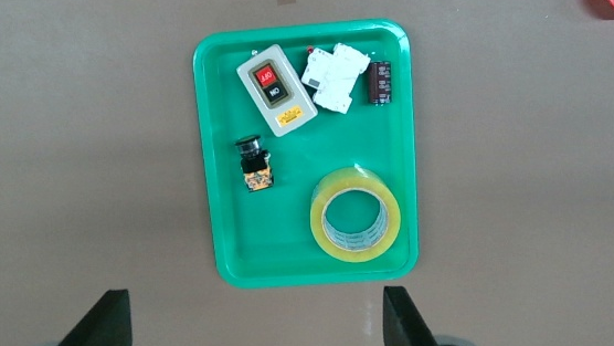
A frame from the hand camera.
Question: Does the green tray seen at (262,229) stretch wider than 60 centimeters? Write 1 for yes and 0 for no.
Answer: 0

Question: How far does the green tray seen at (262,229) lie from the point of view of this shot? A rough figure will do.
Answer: Estimated at 58 centimeters.

